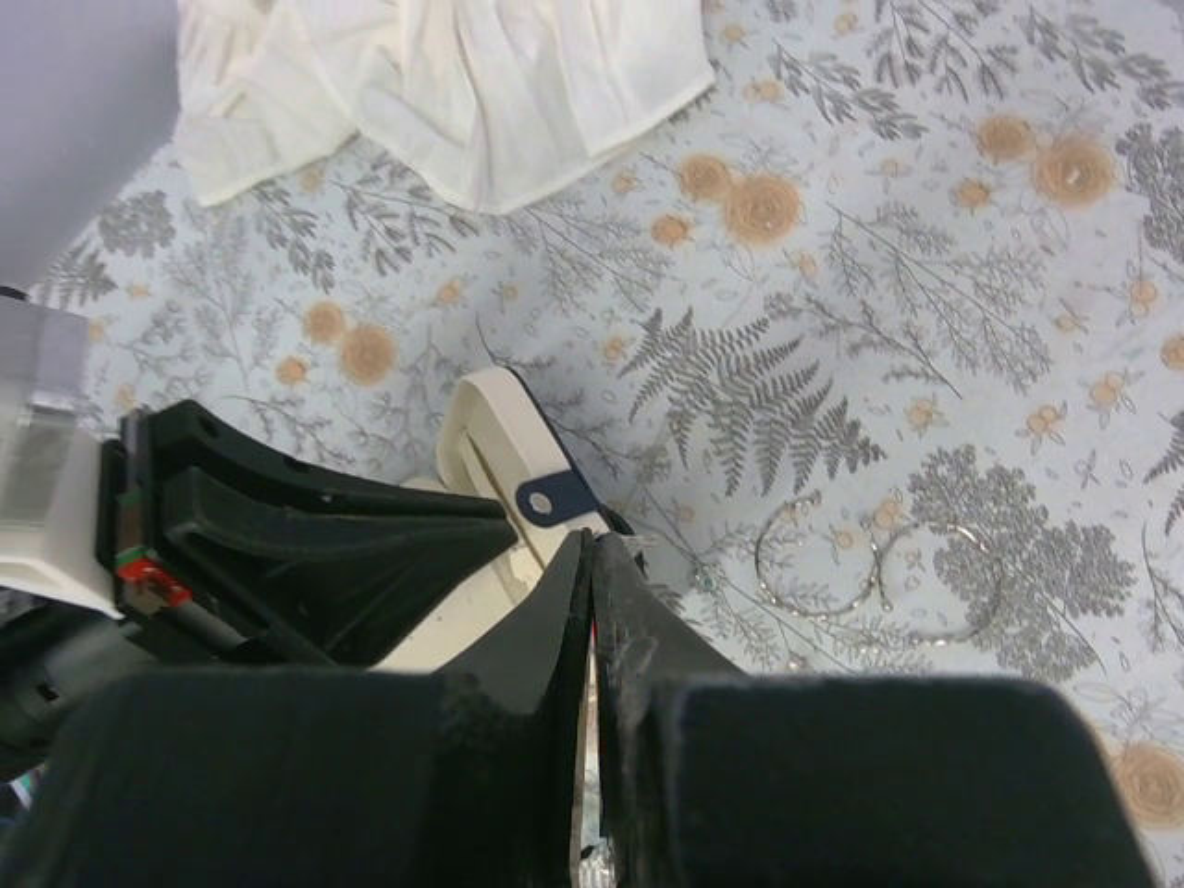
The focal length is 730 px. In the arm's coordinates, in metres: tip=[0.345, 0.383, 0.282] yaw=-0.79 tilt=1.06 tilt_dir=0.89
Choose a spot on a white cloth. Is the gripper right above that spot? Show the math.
White cloth: at (504, 100)
Going straight down, the gripper lands at: (695, 565)
Error right in the image ~ -0.110 m
Error up in the image ~ 0.289 m
Image right, in the arm's axes = (cos(yaw), sin(yaw)) = (cos(-0.79), sin(-0.79)) = (0.704, -0.710)
Image up, in the arm's axes = (-sin(yaw), cos(yaw)) = (0.710, 0.704)
Move = error right * image right + error up * image up = -0.110 * (0.704, -0.710) + 0.289 * (0.710, 0.704) = (0.128, 0.282) m
Goal = tip + move = (0.345, 0.383) + (0.128, 0.282) = (0.473, 0.665) m
Length of the move = sqrt(0.128**2 + 0.282**2) = 0.310 m
Lined up (within 0.02 m)? 0.310 >= 0.02, so no
